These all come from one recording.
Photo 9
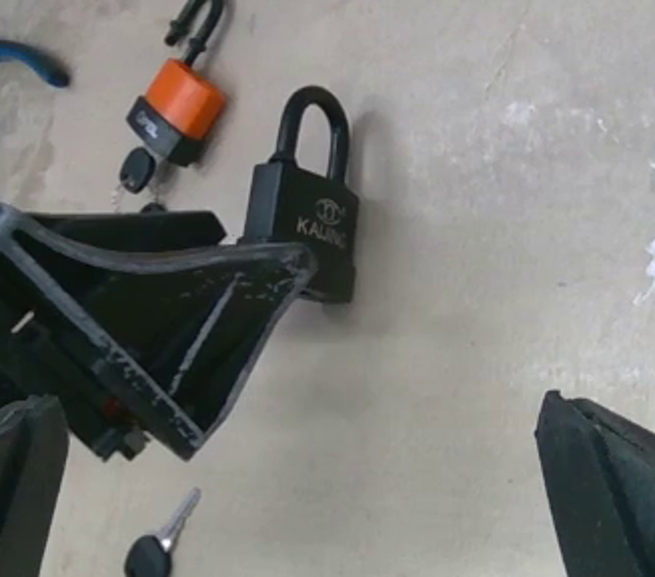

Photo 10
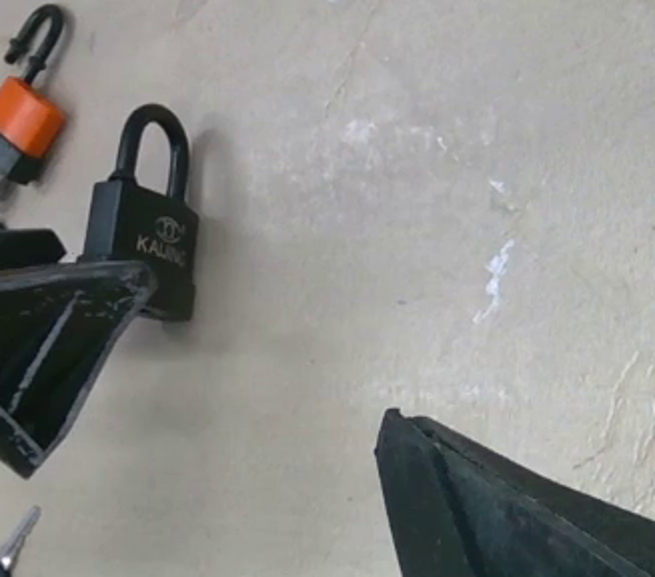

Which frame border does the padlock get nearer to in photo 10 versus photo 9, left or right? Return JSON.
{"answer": "left"}
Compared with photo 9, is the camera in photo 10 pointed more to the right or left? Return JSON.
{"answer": "right"}
